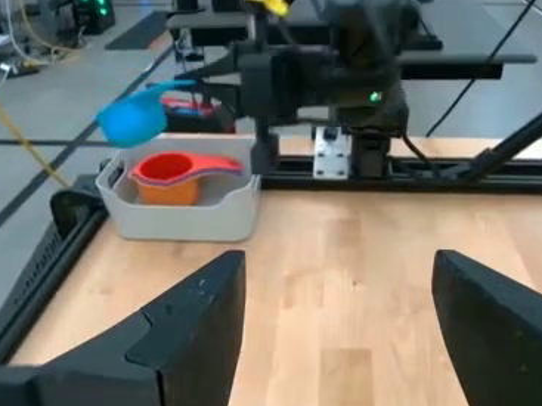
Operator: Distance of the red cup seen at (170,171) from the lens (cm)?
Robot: 67.0
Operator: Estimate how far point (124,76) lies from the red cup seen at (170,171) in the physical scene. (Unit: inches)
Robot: 128.0
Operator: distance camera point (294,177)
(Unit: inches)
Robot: 27.3
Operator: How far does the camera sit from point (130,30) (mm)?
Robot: 4752
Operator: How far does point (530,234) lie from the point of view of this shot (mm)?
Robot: 586
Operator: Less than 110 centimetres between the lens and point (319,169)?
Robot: yes
